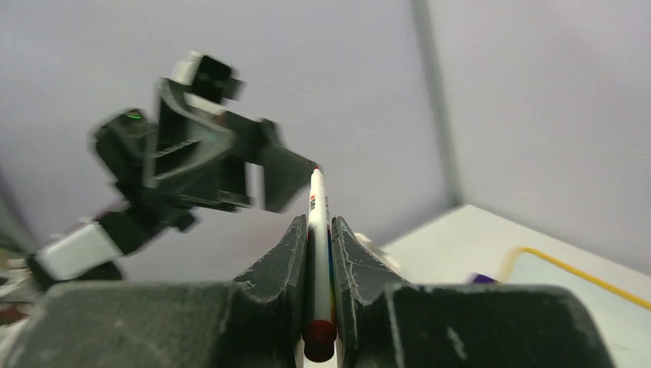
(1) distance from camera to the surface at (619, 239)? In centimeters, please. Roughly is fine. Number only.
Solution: 64
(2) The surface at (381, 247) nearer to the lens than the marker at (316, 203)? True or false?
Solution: False
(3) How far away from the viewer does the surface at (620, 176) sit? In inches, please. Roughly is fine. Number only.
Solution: 23
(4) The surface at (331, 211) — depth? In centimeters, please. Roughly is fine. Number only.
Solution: 91
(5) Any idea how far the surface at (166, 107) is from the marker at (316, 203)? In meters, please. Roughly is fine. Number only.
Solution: 0.17
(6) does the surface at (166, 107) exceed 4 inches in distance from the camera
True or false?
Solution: True
